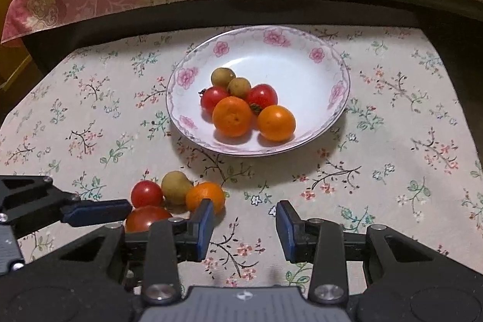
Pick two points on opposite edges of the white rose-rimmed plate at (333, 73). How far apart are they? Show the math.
True span ~ 17.3 cm
Edges: (167, 107), (349, 75)
Apparent span = sqrt((349 - 167)**2 + (107 - 75)**2) = 185 px
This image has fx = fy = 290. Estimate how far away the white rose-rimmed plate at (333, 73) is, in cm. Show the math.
Depth = focal length * true span / apparent span = 290 * 17.3 / 185 = 27.1 cm
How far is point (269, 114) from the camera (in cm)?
23.7
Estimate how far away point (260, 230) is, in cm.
21.6
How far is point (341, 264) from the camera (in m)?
0.07
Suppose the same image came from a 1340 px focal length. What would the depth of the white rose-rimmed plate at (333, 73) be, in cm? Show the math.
Depth = focal length * true span / apparent span = 1340 * 17.3 / 185 = 125.3 cm
